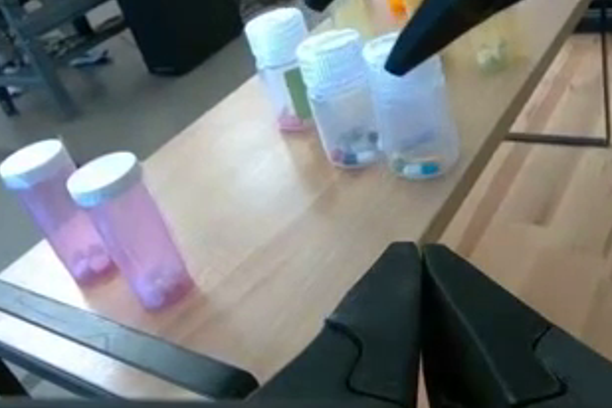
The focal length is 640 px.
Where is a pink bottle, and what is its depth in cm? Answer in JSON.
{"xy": [109, 191], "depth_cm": 23.1}
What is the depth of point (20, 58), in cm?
322.3
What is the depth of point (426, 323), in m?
0.09
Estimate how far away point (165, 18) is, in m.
3.10
